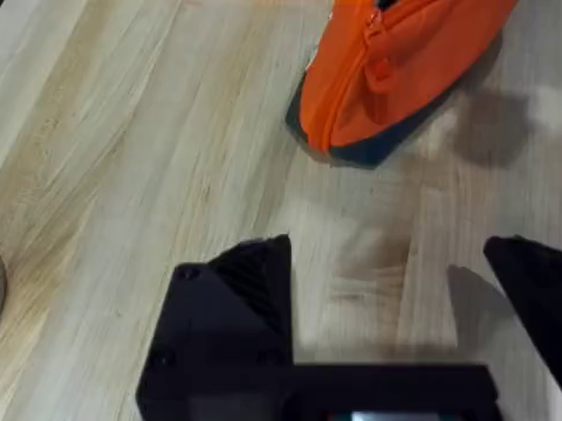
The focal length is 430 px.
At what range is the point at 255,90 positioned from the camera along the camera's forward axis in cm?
33.9

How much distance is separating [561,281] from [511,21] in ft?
0.842

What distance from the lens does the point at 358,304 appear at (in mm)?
268

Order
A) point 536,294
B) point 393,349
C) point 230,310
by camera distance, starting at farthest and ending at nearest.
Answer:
point 393,349 → point 536,294 → point 230,310

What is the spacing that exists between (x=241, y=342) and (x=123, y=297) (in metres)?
0.196

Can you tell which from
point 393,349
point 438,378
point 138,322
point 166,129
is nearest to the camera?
point 438,378

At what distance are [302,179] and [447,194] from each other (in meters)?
0.100

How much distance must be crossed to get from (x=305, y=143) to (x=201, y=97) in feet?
0.311

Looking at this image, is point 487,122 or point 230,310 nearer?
point 230,310

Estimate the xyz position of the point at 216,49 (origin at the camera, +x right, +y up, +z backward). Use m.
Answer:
(-0.054, 0.135, -0.360)

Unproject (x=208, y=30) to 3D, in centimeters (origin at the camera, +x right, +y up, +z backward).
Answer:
(-6.1, 15.4, -36.9)

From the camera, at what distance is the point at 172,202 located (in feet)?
1.026

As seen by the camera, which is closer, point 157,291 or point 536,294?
point 536,294

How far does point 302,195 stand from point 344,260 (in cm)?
5.5

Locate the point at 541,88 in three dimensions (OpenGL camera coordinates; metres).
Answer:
(0.190, 0.089, -0.306)

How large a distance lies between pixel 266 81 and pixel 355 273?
0.555 feet

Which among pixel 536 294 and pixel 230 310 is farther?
pixel 536 294

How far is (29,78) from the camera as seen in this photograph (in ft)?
1.233

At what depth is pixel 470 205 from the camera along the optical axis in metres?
0.281

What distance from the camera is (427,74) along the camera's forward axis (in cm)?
27.3

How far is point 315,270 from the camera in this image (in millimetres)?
280

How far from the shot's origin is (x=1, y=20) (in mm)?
408

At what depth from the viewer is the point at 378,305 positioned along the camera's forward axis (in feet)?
0.872
